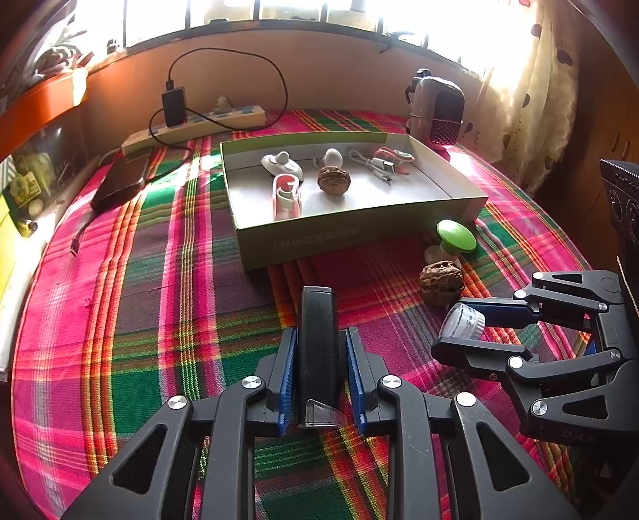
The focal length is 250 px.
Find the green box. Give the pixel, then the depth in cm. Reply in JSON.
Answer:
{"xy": [320, 244], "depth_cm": 16.1}

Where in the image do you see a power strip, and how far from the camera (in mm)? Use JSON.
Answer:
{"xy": [196, 124], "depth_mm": 307}

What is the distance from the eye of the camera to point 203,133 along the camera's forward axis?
32.3 cm

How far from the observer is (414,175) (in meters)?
0.27

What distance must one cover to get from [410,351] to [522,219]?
0.963ft

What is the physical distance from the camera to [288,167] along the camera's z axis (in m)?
0.21

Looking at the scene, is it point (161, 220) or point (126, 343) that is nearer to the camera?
point (126, 343)

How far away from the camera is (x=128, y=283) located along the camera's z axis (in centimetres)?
14.0

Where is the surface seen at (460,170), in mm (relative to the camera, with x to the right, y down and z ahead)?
(228, -163, 327)

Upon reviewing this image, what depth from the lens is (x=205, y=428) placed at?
6.2 centimetres

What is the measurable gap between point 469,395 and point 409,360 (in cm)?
6.4

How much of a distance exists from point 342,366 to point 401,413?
0.04m

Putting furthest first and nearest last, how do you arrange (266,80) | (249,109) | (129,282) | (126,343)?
1. (266,80)
2. (249,109)
3. (129,282)
4. (126,343)

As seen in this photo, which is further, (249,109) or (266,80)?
(266,80)

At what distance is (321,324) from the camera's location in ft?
0.35

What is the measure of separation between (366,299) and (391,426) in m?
0.09

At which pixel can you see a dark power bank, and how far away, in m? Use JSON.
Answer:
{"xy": [120, 182], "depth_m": 0.206}

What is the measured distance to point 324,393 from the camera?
3.54 inches

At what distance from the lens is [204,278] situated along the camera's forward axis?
0.491 ft

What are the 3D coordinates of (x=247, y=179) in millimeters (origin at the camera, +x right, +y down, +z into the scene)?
(-72, -92, 225)

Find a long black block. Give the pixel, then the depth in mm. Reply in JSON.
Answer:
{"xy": [318, 320], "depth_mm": 109}
